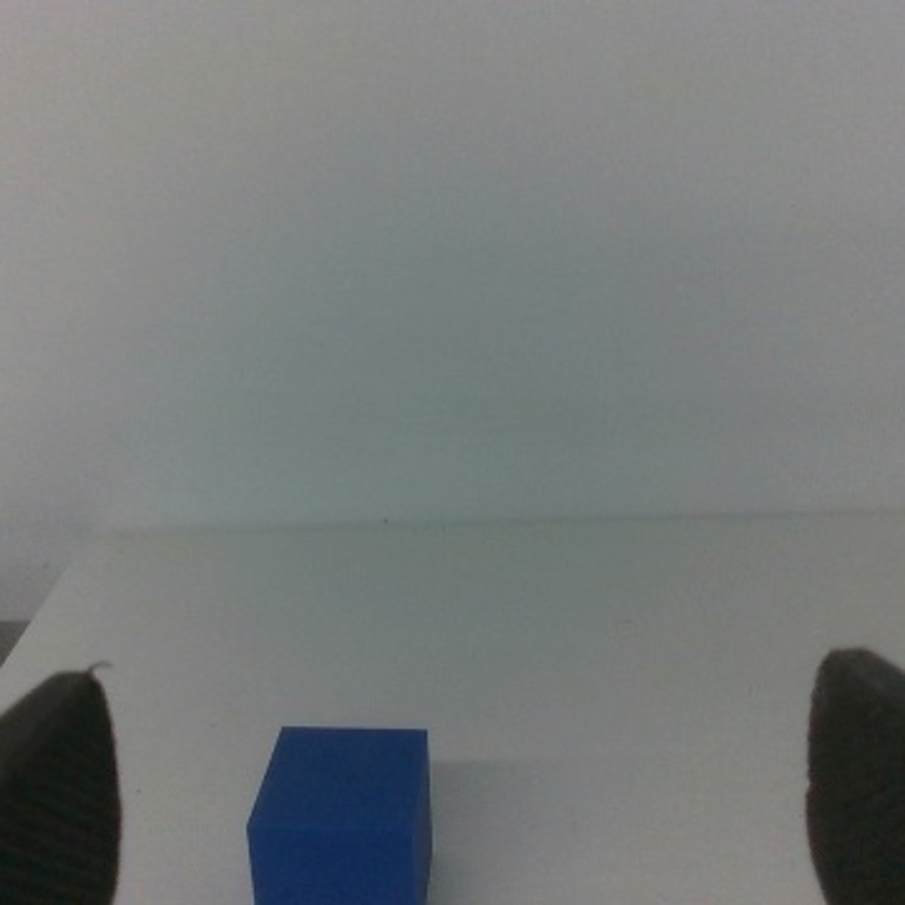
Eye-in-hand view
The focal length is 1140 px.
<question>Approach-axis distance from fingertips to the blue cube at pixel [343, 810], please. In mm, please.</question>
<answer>176 mm forward.</answer>
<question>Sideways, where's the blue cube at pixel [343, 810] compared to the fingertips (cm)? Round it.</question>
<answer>About 3 cm to the left, I think.</answer>
